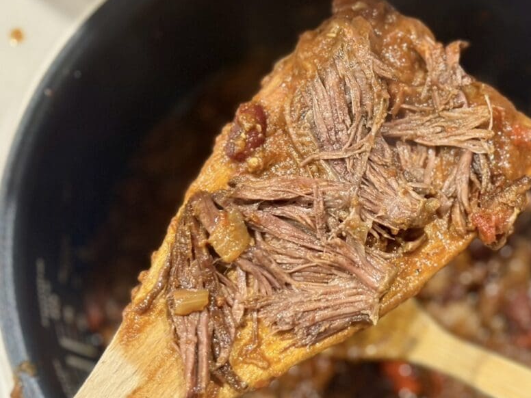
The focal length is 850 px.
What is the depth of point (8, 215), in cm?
25.3
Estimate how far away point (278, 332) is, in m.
0.224
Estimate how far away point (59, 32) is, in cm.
26.2
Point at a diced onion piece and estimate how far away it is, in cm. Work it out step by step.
Position in the image: (230, 235)
Edge pixels: (227, 262), (232, 208)
Apparent size = √((232 − 227)² + (262 − 208)²) = 54 px
Real size ≈ 1.4 cm
Distance from the camera = focal length × real size ÷ apparent size = 850 × 1.4 ÷ 54 = 22.0 cm
